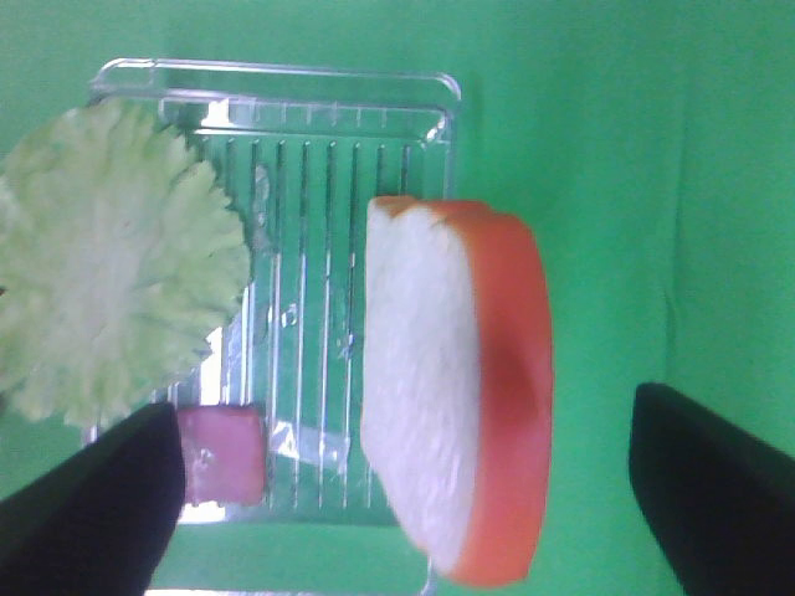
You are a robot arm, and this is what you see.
Suppose the photo fades out column by column, beginning on the right. Is the lettuce at (126, 253) gone before the middle of the picture?
No.
If the image is covered over from the top downward, is the lettuce at (126, 253) hidden before the slice at (456, 412)?
Yes.
Would `dist(the slice at (456, 412)) > dist(the lettuce at (126, 253))` evaluate to true, with dist measured from the camera?
No.
Viewing this photo on a small screen that starts at the top and scrolls down, which of the slice at (456, 412) or the lettuce at (126, 253) comes into view first?
The lettuce.
If the lettuce at (126, 253) slid into the slice at (456, 412), which way would the slice at (456, 412) get knocked from the camera's view, left or right?
Right.
